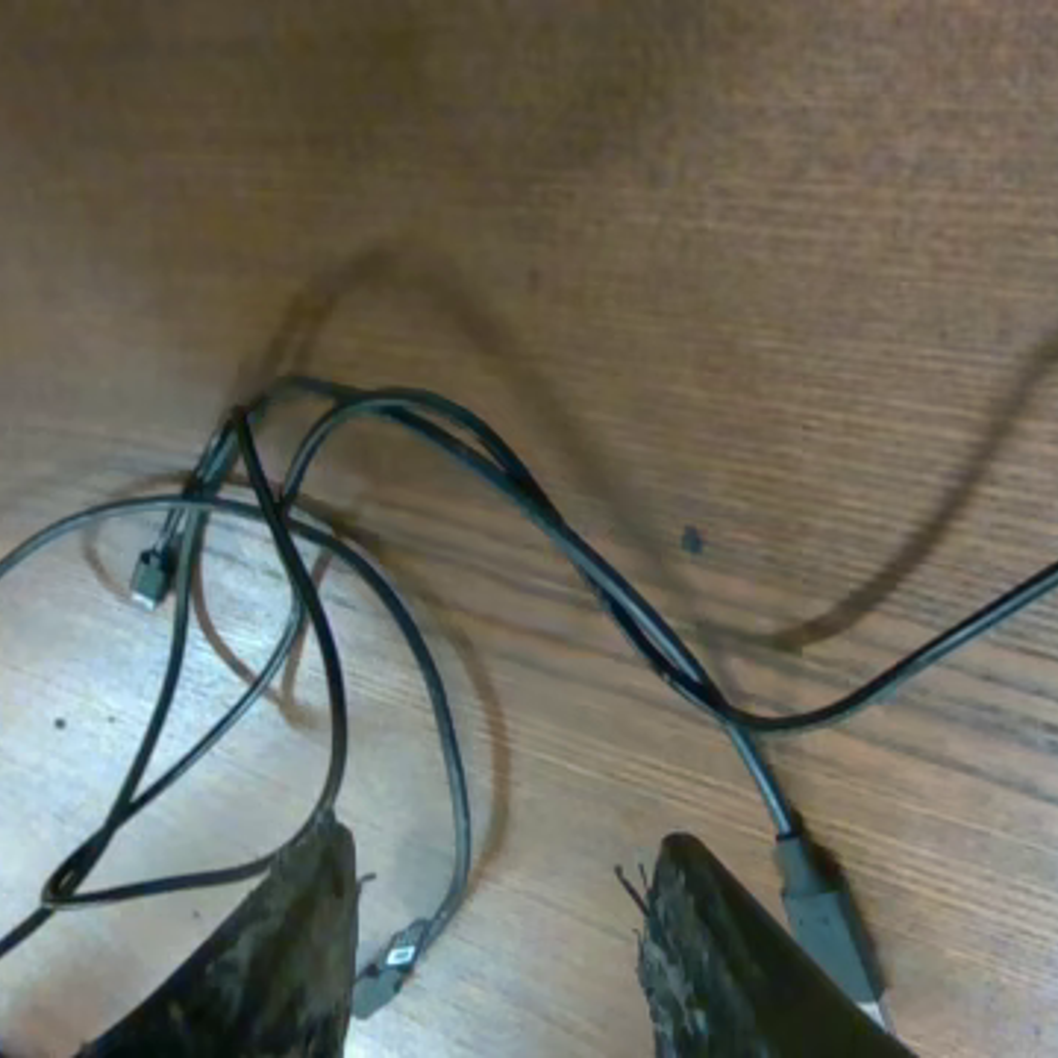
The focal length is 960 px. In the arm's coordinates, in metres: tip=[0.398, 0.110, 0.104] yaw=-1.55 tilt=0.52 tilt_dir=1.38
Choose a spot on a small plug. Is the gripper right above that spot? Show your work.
Small plug: at (818, 897)
Spot straight below the gripper: (792, 548)
Error right in the picture ~ 0.014 m
Error up in the picture ~ -0.074 m
Picture right, in the arm's axes = (cos(yaw), sin(yaw)) = (cos(-1.55), sin(-1.55)) = (0.021, -1.000)
Picture up, in the arm's axes = (-sin(yaw), cos(yaw)) = (1.000, 0.021)
Move = error right * picture right + error up * picture up = 0.014 * (0.021, -1.000) + (-0.074) * (1.000, 0.021) = (-0.074, -0.016) m
New position = tip + move = (0.398, 0.110) + (-0.074, -0.016) = (0.324, 0.094) m
Length of the move = sqrt((-0.074)**2 + (-0.016)**2) = 0.076 m
Lined up (within 0.02 m)? 0.076 >= 0.02, so no
